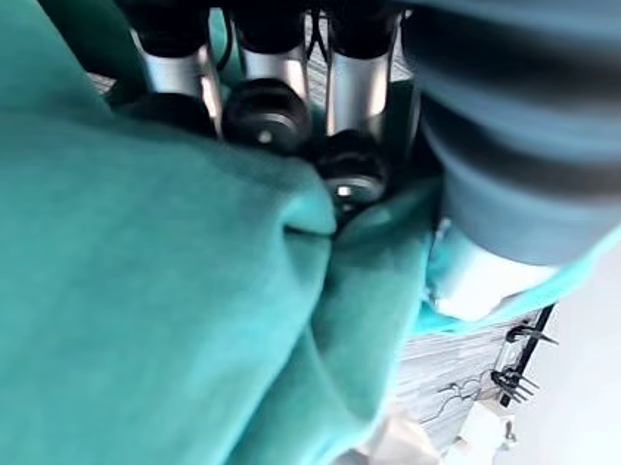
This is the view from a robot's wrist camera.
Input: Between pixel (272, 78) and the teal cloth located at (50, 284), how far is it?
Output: 5.9 centimeters
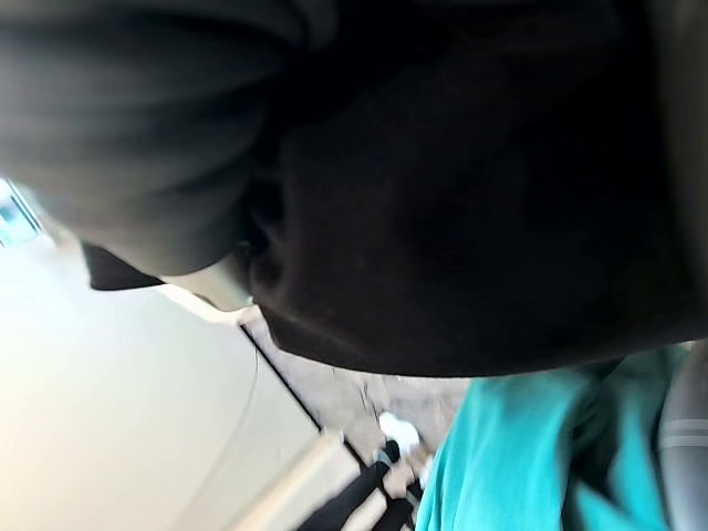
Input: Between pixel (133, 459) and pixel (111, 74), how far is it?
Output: 169.2 centimeters
